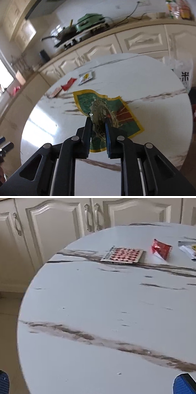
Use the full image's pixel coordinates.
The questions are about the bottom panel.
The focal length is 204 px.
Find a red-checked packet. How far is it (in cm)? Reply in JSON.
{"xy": [123, 254], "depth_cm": 35.8}
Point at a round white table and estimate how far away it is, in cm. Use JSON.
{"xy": [121, 323], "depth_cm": 24.4}
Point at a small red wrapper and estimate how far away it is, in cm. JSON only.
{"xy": [161, 249], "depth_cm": 34.7}
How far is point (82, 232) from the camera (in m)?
0.950
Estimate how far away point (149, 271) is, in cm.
31.5
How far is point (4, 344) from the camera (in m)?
1.160
